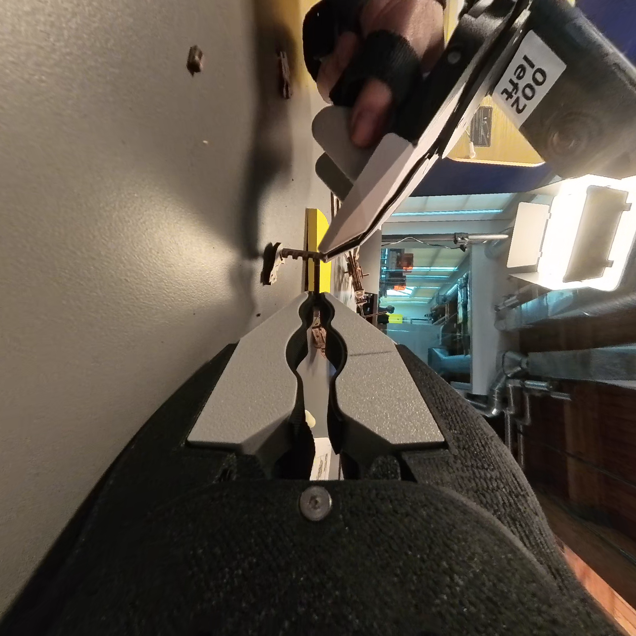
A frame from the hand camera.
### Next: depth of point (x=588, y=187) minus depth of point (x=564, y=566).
With point (x=564, y=566) set to zero depth, point (x=588, y=187) sits at 43.6 cm.

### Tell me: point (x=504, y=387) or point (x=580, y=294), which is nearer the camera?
Out of point (x=504, y=387) and point (x=580, y=294), closest to the camera is point (x=580, y=294).

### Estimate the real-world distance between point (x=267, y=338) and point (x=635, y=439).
The distance from point (x=267, y=338) to point (x=635, y=439) is 439.8 cm.

